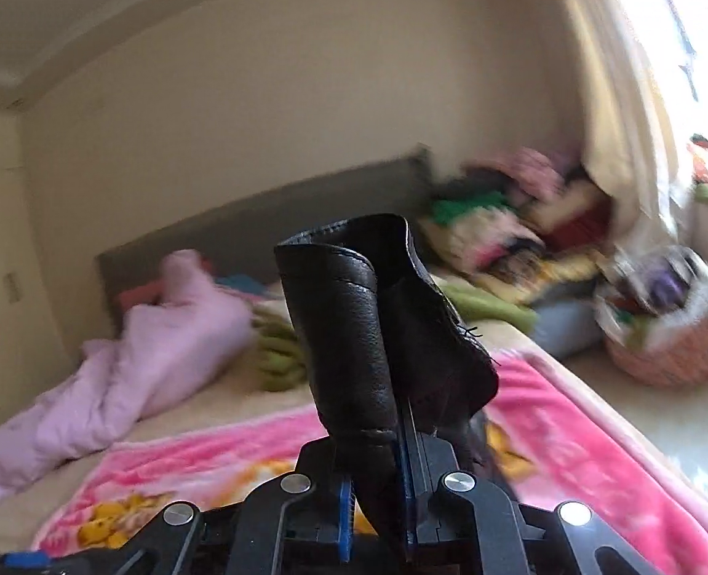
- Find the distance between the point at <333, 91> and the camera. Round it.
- 2.1m
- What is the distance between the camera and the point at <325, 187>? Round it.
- 2.0m
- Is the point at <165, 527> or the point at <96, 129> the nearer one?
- the point at <165, 527>
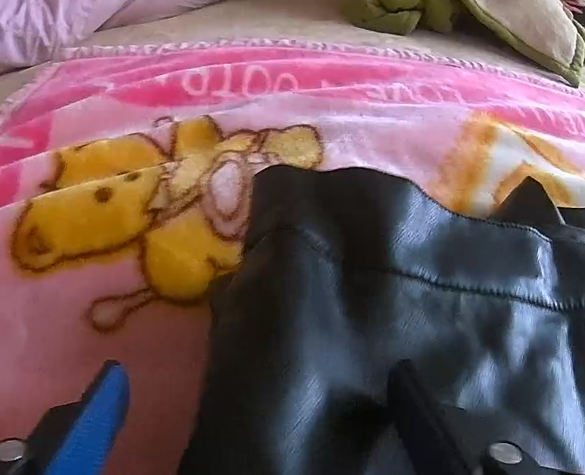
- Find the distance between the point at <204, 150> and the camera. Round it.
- 0.3m
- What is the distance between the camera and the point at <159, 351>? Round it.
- 0.2m
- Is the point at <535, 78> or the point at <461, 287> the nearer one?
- the point at <461, 287>
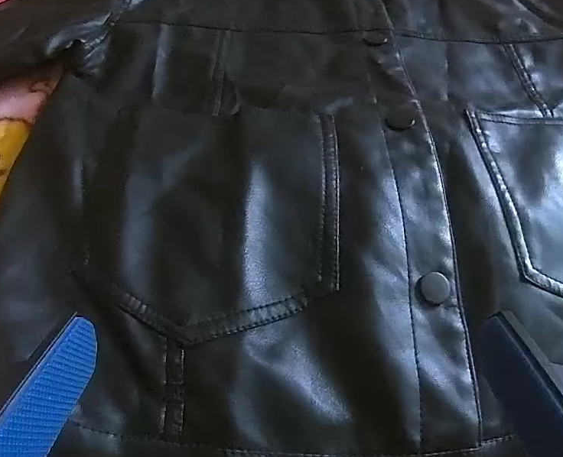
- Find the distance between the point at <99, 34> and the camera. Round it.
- 0.3m
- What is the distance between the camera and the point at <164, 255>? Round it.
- 0.2m
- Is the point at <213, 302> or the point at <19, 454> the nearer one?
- the point at <19, 454>
